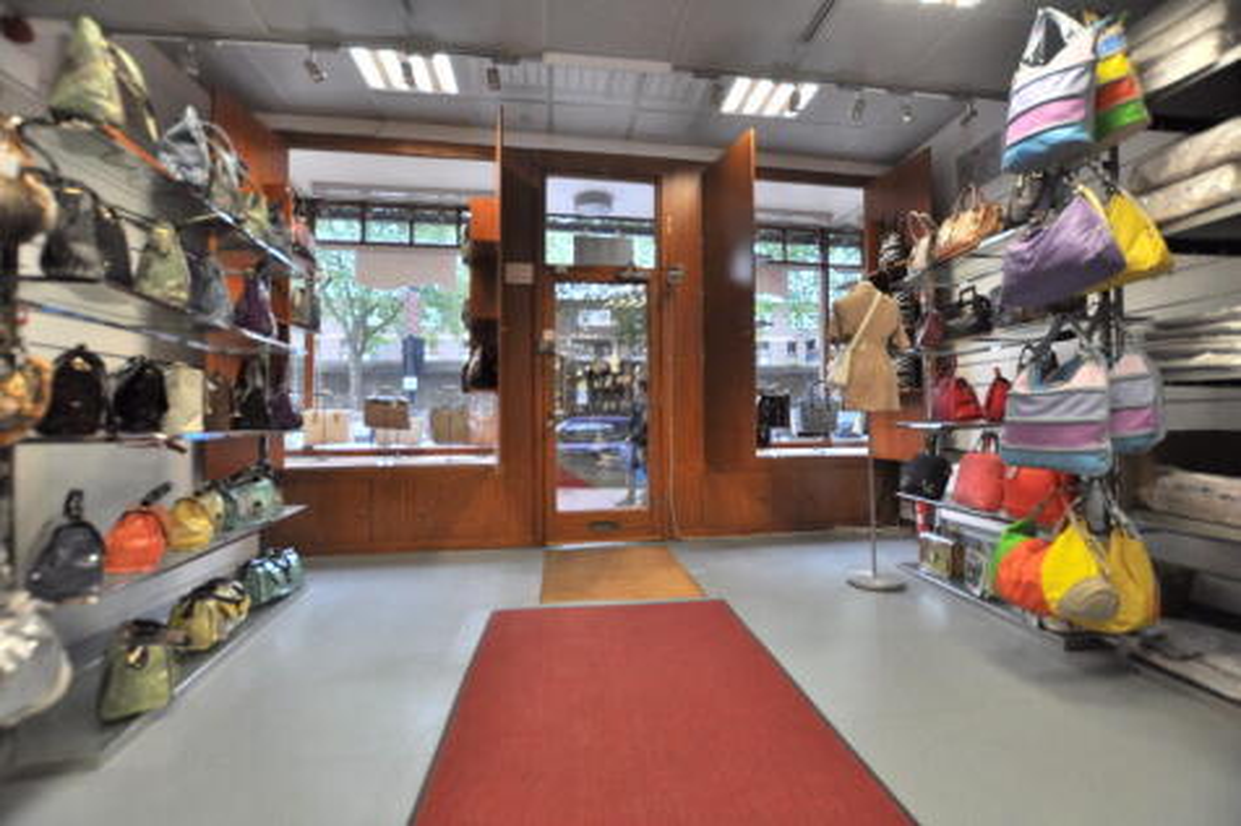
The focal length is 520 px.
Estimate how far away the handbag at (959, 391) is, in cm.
275.3
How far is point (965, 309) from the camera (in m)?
2.612
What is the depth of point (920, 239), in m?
3.099
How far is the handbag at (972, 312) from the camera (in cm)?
267.7
